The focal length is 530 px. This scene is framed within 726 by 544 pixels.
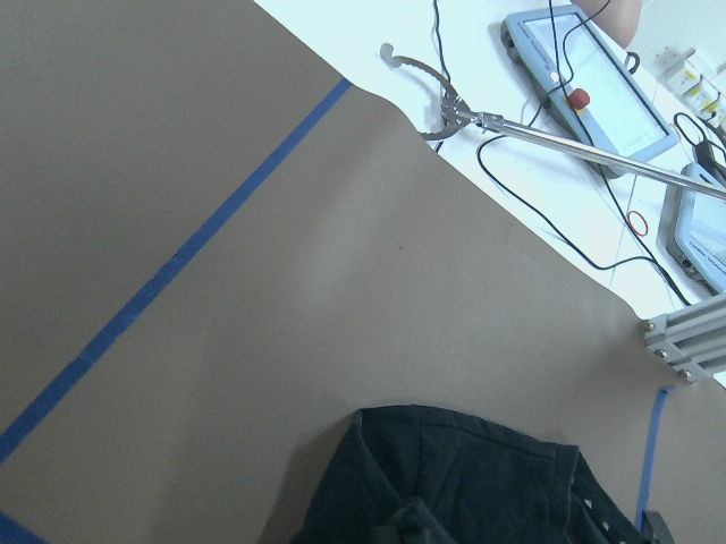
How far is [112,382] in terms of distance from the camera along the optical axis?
11.60 inches

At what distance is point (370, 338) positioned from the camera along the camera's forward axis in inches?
14.94

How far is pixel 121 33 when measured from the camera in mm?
391

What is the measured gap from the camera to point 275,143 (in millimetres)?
412

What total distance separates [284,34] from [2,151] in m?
0.249

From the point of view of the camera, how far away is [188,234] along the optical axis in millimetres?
350

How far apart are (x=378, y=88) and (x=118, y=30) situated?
0.330m

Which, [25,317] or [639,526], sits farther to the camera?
[639,526]

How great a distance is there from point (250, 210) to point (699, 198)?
77.5 cm

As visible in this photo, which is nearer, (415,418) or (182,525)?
(182,525)

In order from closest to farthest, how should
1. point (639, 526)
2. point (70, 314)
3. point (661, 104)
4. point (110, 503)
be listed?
point (110, 503) < point (70, 314) < point (639, 526) < point (661, 104)

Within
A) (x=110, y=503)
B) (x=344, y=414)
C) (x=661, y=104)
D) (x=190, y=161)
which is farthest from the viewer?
(x=661, y=104)

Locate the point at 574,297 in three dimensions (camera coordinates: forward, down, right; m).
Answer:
(0.492, 0.021, 0.196)

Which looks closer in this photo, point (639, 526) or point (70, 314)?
point (70, 314)

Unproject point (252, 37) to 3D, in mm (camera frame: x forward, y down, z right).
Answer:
(447, -201, -94)

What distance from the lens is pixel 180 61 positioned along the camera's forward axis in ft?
1.328

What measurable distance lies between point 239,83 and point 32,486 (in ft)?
1.021

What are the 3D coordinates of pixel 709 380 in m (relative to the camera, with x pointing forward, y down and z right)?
(0.527, 0.106, 0.347)

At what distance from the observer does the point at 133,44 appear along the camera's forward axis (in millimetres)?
392

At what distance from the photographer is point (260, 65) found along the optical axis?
0.438m

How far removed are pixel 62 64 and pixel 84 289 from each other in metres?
0.168

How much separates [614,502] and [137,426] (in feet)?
1.169

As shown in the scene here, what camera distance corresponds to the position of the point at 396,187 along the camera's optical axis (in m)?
0.449
